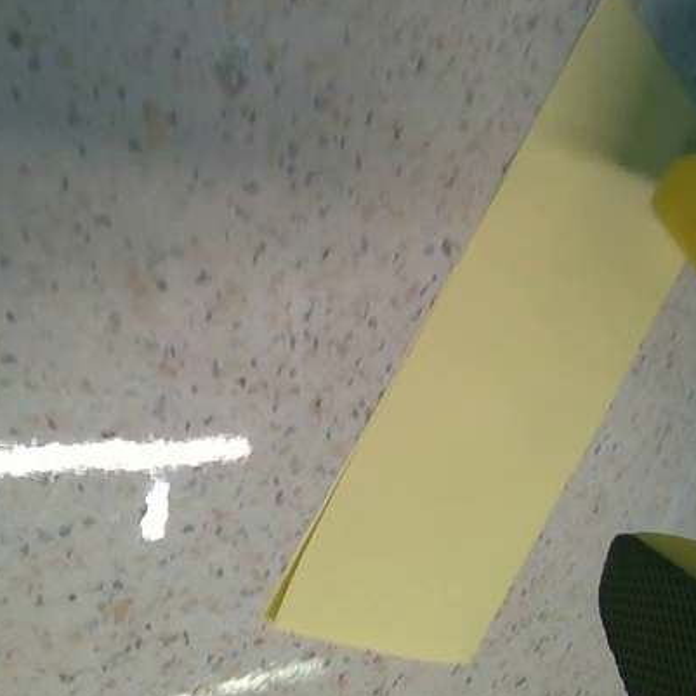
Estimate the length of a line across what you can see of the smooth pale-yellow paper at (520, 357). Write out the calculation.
Physical size ≈ 19.3 cm
Edge pixels: (360, 647), (675, 77)
Size in the image = √((675 - 360)² + (647 - 77)²) = 651 px
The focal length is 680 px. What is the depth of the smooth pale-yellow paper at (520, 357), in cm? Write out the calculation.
Depth = focal length · physical size / size in the image = 680 · 19.3 / 651 = 20.2 cm
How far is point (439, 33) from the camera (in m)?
0.15
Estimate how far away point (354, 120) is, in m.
0.15
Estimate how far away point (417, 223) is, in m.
0.16
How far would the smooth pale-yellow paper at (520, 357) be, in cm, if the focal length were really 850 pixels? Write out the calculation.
Depth = focal length · physical size / size in the image = 850 · 19.3 / 651 = 25.2 cm
